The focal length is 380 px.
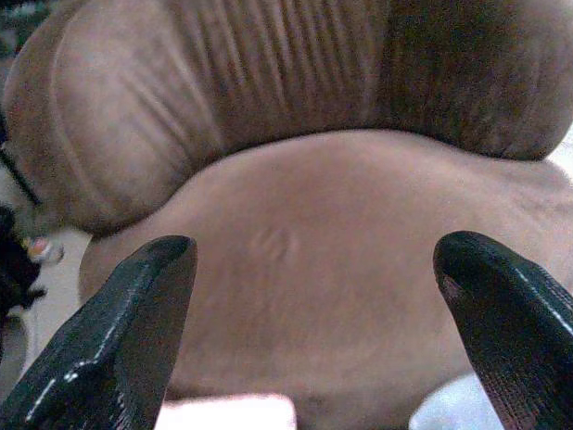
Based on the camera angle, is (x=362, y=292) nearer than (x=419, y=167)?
Yes

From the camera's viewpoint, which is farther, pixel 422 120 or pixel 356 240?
pixel 422 120

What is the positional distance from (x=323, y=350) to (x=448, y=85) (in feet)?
1.587

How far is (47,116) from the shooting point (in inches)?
20.20

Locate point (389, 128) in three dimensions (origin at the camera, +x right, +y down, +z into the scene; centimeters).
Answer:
(20.5, -17.2, 75.4)

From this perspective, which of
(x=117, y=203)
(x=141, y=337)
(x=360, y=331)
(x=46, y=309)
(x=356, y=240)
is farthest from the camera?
(x=46, y=309)

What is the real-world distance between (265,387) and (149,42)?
1.848ft

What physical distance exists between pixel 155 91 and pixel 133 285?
635 mm

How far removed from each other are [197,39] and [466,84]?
0.461 meters

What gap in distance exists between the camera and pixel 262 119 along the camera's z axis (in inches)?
29.20

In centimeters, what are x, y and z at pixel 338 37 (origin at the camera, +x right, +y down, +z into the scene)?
(9.5, -32.3, 69.2)

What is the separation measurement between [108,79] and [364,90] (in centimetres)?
44.6

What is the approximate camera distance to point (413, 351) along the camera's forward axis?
0.393 metres

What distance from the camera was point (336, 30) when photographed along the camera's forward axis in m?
0.689

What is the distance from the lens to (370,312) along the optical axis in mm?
413

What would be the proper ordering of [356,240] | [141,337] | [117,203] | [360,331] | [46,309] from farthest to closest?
[46,309] > [117,203] > [356,240] > [360,331] > [141,337]

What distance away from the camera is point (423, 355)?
392 millimetres

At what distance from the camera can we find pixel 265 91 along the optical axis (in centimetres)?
71.9

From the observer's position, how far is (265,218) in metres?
0.530

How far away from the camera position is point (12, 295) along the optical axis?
1001 mm

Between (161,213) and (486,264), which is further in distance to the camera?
(161,213)

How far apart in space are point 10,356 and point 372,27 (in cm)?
107.3

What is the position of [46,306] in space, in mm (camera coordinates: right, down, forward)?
(-643, 245, 1023)
